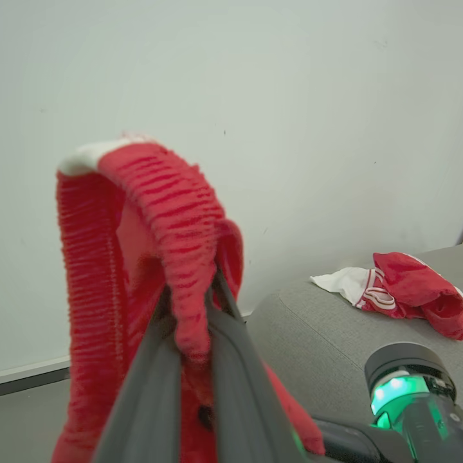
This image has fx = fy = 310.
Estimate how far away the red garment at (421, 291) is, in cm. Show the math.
Actual size ≈ 8.9 cm
Endpoints: (413, 317), (429, 267)
Apparent size = √((429 − 413)² + (317 − 267)²) = 52 px
Depth = focal length × actual size / apparent size = 310 × 8.9 / 52 = 53.1 cm
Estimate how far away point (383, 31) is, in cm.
75.0
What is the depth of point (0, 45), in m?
0.454
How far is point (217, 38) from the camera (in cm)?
59.1
